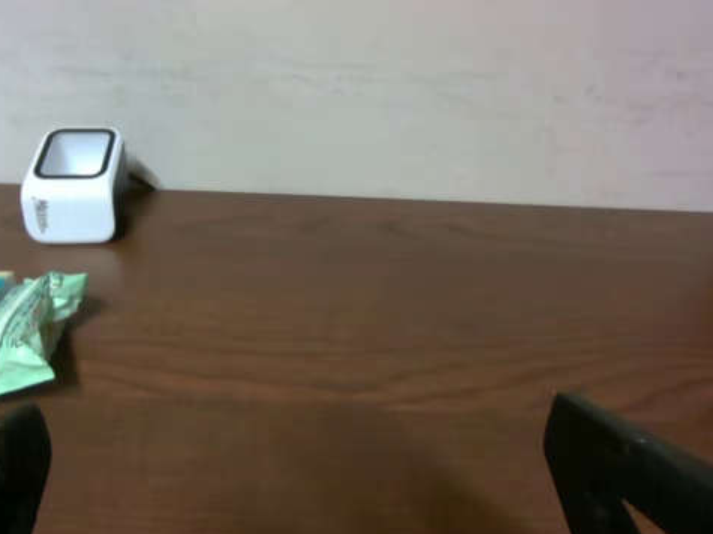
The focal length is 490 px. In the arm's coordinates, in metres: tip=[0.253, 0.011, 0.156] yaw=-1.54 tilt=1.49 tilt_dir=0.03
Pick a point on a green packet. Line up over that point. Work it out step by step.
Green packet: at (0, 362)
Where the gripper would land: below the picture
Error right in the picture ~ -0.177 m
Error up in the picture ~ 0.164 m
Picture right, in the arm's axes = (cos(yaw), sin(yaw)) = (cos(-1.54), sin(-1.54)) = (0.031, -1.000)
Picture up, in the arm's axes = (-sin(yaw), cos(yaw)) = (1.000, 0.031)
Move = error right * picture right + error up * picture up = -0.177 * (0.031, -1.000) + 0.164 * (1.000, 0.031) = (0.159, 0.182) m
Target = tip + move = (0.253, 0.011) + (0.159, 0.182) = (0.412, 0.193) m
Length of the move = sqrt(0.159**2 + 0.182**2) = 0.242 m
Lined up before moving (within 0.02 m)? 0.242 >= 0.02, so no
